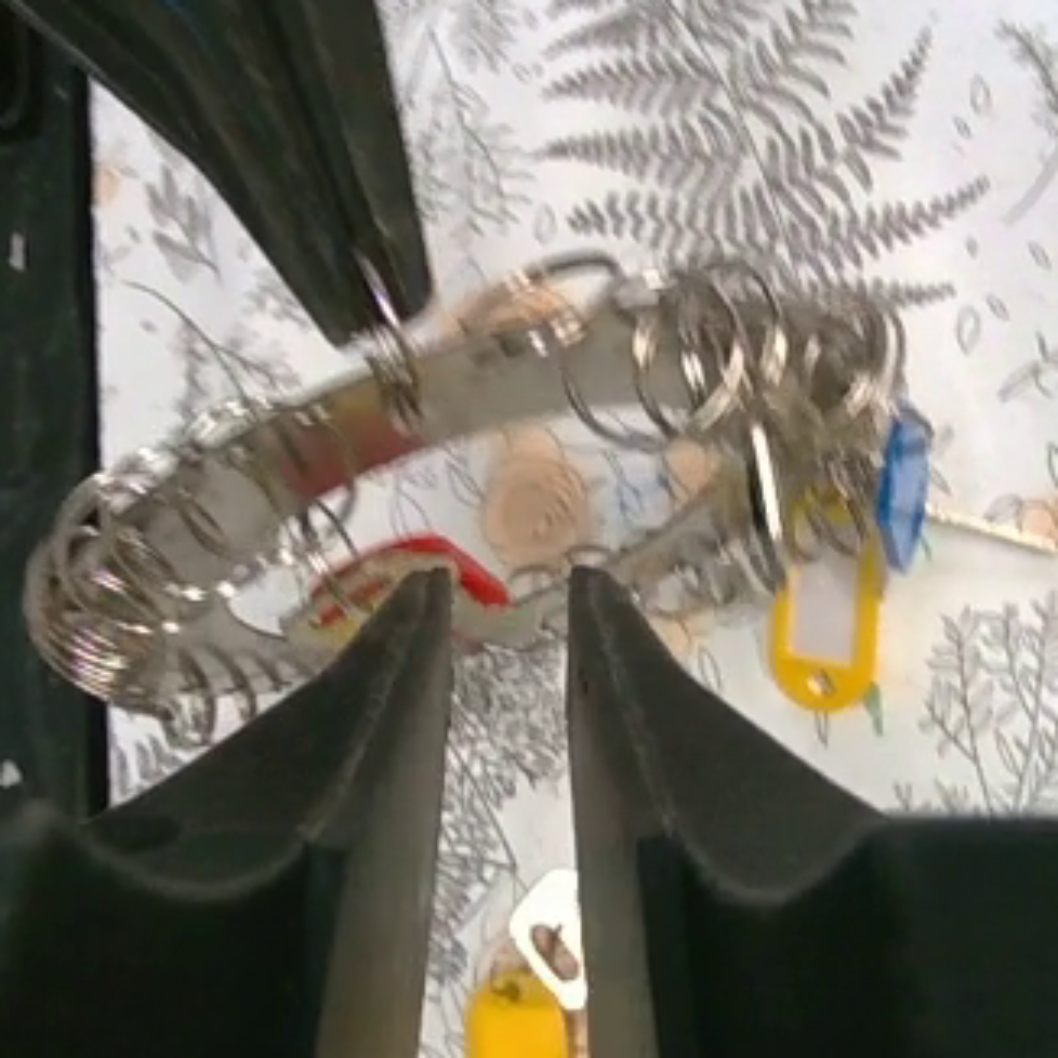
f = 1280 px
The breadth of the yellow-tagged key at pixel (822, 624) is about 2 centimetres.
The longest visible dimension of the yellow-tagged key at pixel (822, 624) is 3 centimetres.
